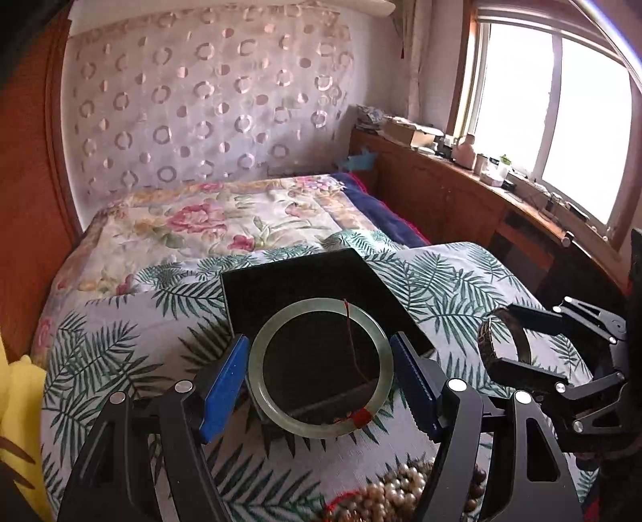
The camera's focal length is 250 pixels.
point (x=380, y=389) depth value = 4.0 in
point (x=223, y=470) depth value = 4.8 in
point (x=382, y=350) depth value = 4.4 in
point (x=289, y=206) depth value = 41.7 in
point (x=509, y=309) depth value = 5.8 in
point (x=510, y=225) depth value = 38.3 in
